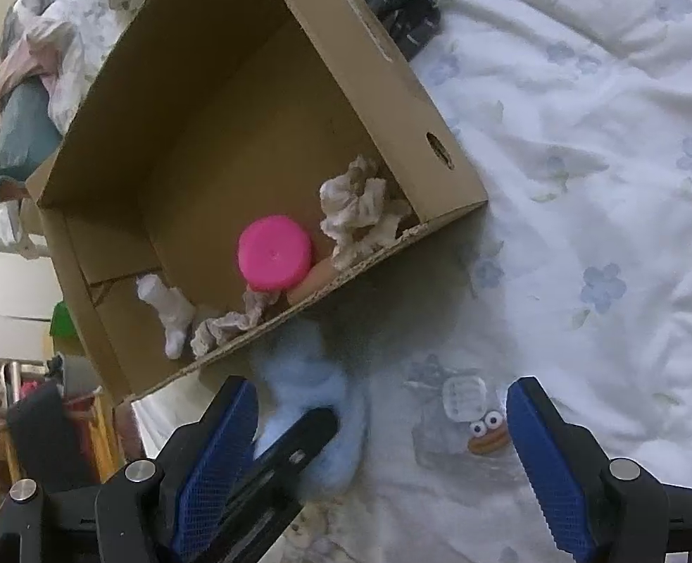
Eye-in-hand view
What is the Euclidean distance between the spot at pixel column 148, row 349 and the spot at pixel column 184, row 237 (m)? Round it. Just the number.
0.10
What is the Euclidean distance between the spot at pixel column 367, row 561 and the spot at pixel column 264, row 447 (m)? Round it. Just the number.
0.10
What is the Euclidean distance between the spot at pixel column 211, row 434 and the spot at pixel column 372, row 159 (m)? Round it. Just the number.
0.19
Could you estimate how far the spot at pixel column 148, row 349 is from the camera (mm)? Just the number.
331
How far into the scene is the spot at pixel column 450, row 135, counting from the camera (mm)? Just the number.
214
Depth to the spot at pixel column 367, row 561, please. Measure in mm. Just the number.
226
